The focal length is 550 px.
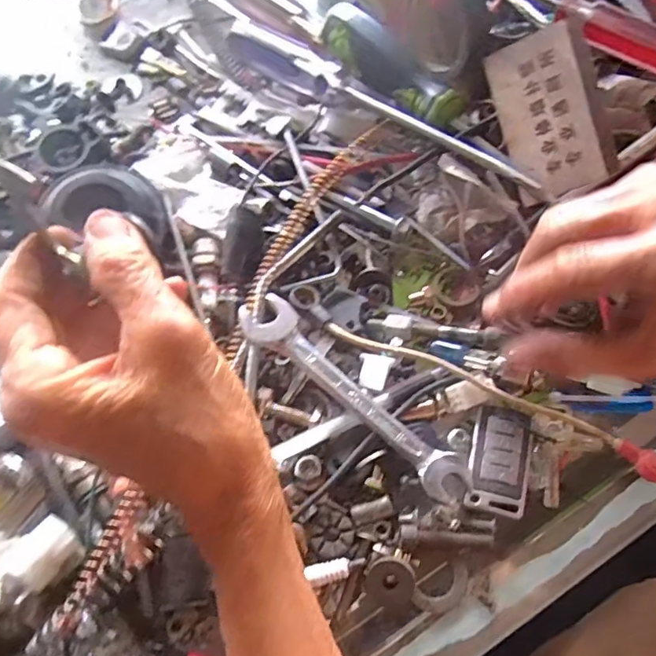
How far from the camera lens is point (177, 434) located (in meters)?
0.186

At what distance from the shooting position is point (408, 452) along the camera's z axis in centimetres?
27.1

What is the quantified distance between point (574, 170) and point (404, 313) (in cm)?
12.6

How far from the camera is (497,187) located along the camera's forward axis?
1.064ft

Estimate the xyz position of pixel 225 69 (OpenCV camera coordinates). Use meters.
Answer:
(-0.071, -0.179, 0.420)

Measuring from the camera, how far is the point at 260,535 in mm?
194

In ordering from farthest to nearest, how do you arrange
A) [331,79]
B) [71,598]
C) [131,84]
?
[131,84], [331,79], [71,598]

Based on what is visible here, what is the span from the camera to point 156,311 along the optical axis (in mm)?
193

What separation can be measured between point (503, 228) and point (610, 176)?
0.064 meters

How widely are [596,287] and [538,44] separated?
17.9 centimetres

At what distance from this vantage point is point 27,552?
0.240 meters

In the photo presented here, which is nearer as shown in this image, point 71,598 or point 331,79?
point 71,598

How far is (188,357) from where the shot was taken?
7.55 inches

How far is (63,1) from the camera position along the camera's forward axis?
2.200 metres

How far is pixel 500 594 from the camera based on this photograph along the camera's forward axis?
255 mm

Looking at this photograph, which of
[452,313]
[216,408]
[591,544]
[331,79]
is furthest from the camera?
[331,79]

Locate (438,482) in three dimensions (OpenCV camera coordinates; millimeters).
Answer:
(56, 78, 263)

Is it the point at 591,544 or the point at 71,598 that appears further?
the point at 591,544

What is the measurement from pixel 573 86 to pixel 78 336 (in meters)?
0.291

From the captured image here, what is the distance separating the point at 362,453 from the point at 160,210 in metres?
0.181

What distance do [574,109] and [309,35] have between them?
191mm

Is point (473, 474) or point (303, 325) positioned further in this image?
point (303, 325)

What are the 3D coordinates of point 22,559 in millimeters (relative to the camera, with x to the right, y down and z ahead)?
(-135, 103, 238)
